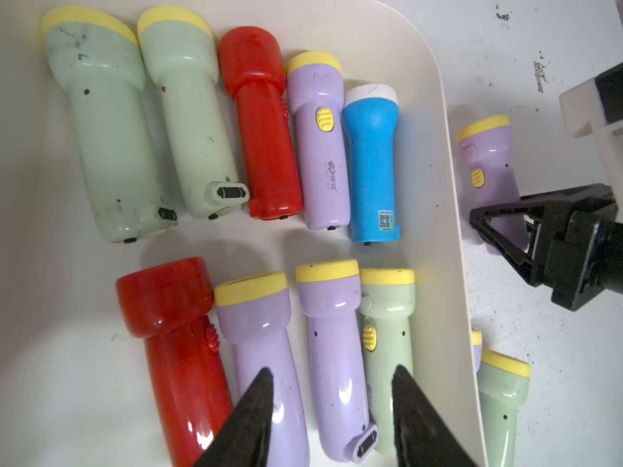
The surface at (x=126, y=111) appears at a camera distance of 15.9cm.
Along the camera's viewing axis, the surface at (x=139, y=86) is 16.6cm out.
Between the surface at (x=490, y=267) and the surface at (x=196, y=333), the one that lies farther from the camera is the surface at (x=490, y=267).
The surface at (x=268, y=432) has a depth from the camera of 9.2cm.
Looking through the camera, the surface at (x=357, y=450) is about 16.5cm away.
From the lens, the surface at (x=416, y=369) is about 19.5cm away.
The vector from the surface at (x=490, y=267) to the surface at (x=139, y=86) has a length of 33.5cm.
